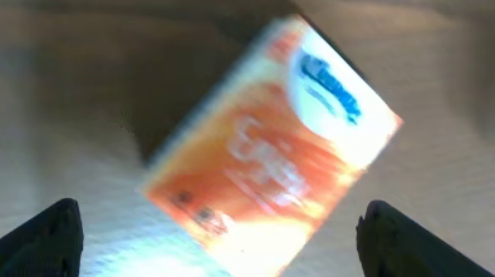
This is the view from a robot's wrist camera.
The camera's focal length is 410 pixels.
1. Is the orange packet further left than the gripper is?
No
2. Along the approach vector, what's the offset from the TCP to the orange packet?
0.030 m
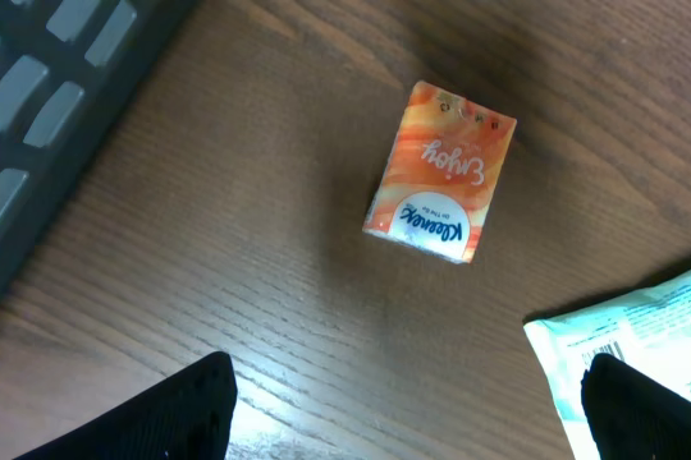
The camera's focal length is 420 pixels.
3. Is the orange tissue pack at (x=433, y=197) further left than the gripper is?
No
4. Along the approach vector, what's the offset from the TCP to the orange tissue pack at (x=433, y=197)?
0.108 m
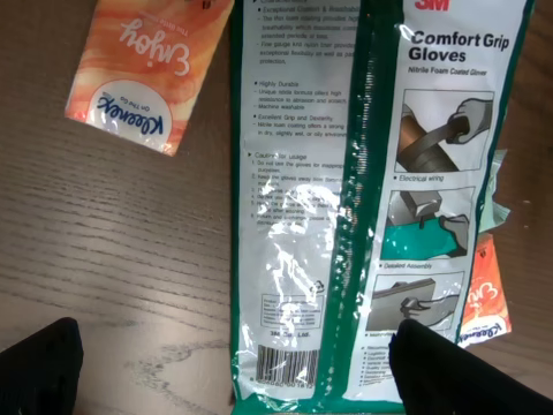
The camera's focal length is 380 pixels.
5. Is the orange tissue pack at (x=154, y=36) further left than the gripper is?
Yes
6. Along the approach vector, what's the offset from the TCP to the orange tissue pack at (x=154, y=36)?
0.101 m
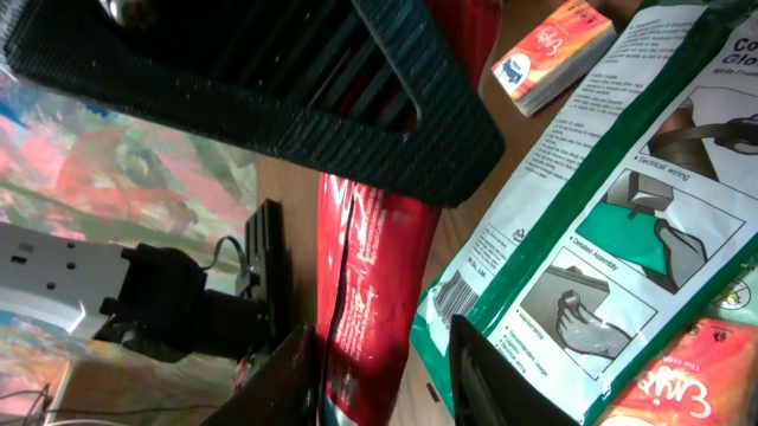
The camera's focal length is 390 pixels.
7. Is the barcode further left than the gripper is?
No
8. Along the approach vector, what's the offset from the TCP to the barcode?
0.124 m
